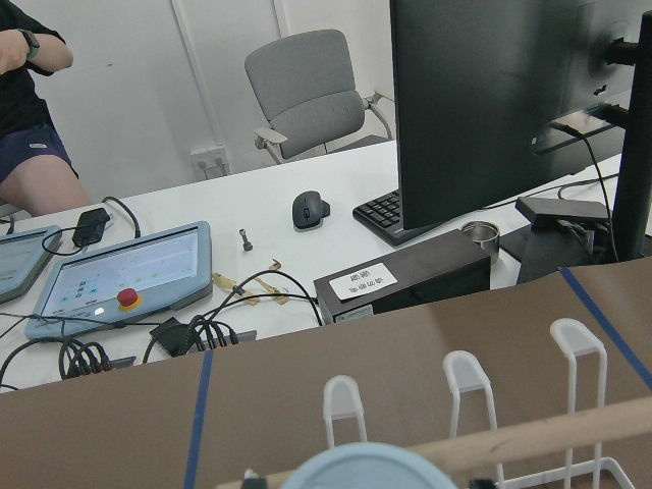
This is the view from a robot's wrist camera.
(1) Who is nearer to the camera, the spot at pixel (573, 467) or the spot at pixel (597, 17)?
Solution: The spot at pixel (573, 467)
(2) What's the depth of the spot at pixel (356, 372) in this frame?
Solution: 46.0 cm
(3) Camera distance of the spot at pixel (327, 459)?
Solution: 19.8 cm
(4) Tell me the distance between the camera and the spot at pixel (531, 299).
Solution: 49.8 cm
(5) Which one's nearer, the spot at pixel (288, 222) or the spot at pixel (635, 31)?
Solution: The spot at pixel (635, 31)
